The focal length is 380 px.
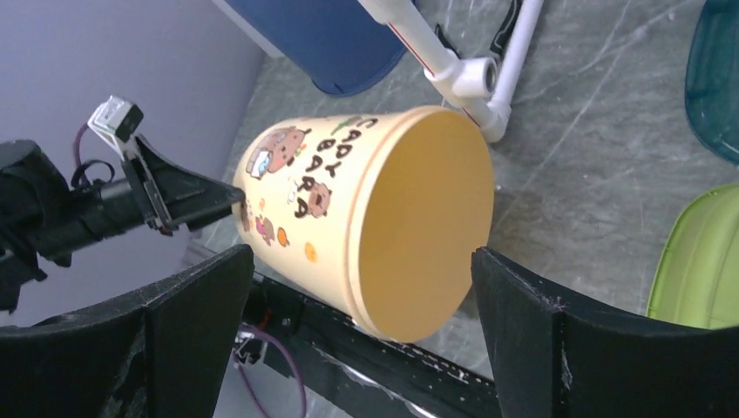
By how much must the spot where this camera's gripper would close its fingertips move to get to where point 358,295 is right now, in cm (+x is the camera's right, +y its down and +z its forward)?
(-0.9, 5.4, 16.3)

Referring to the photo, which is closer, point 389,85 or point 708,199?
point 708,199

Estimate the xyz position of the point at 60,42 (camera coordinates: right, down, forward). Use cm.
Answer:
(-50.9, -26.6, 60.3)

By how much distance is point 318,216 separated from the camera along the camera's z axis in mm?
329

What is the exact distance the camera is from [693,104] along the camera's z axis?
1.253ft

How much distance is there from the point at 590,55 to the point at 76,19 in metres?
0.780

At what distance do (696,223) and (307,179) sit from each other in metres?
0.338

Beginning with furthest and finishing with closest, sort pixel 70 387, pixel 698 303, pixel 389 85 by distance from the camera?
pixel 389 85 → pixel 698 303 → pixel 70 387

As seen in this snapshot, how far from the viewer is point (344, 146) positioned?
33.6 cm

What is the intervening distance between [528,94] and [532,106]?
0.064 feet

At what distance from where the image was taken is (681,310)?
0.294 metres

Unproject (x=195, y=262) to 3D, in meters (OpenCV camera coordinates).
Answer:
(-0.386, 0.118, 0.804)

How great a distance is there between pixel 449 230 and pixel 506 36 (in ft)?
1.020

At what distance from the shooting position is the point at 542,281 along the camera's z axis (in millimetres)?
102

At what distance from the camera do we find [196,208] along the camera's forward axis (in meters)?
0.401

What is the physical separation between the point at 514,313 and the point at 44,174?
435mm

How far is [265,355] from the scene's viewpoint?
0.621 meters

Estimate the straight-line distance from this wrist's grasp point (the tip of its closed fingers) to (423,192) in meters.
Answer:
0.214

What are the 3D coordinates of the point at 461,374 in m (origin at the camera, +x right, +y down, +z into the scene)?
(0.100, 0.196, 0.443)

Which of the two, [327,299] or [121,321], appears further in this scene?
[327,299]

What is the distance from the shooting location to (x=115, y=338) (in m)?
0.072

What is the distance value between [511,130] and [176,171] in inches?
15.89

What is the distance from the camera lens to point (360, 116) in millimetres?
383

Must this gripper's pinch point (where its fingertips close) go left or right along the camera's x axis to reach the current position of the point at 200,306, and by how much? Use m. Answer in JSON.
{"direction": "left", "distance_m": 0.043}

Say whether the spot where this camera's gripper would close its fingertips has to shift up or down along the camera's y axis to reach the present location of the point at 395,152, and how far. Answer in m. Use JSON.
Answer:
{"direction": "up", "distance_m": 0.063}

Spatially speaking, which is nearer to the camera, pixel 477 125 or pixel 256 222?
pixel 256 222

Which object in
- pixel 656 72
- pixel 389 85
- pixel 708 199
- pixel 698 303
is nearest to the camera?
pixel 698 303
